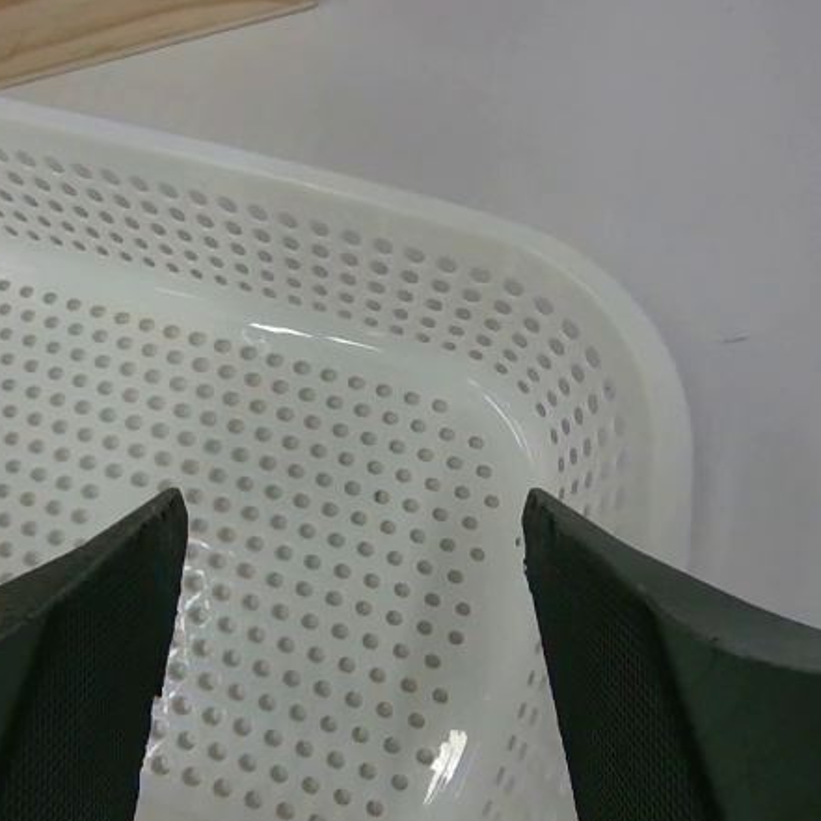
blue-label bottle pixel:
not in this picture
